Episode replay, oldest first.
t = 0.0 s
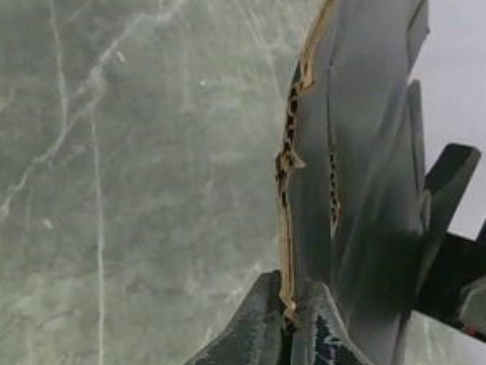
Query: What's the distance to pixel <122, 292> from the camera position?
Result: About 415 mm
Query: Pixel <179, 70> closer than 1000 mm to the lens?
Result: Yes
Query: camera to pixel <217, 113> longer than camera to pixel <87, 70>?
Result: Yes
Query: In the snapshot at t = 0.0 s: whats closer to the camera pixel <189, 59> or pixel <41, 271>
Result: Pixel <41, 271>
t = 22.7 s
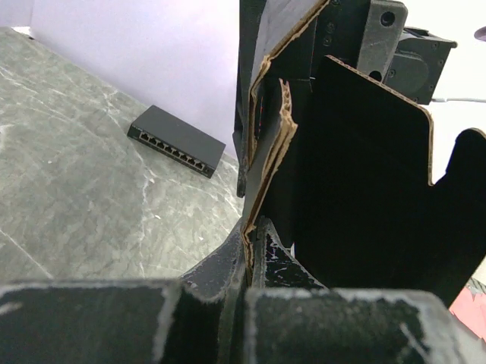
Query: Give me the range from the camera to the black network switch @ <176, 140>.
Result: About 590 mm
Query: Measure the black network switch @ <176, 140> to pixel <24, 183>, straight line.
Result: About 243 mm
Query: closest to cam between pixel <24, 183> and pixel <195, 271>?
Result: Pixel <195, 271>
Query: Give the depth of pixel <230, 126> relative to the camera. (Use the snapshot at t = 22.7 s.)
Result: About 725 mm
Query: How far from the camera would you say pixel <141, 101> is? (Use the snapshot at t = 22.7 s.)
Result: About 683 mm
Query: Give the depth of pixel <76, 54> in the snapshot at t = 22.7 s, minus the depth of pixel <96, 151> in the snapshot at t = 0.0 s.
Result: 275 mm
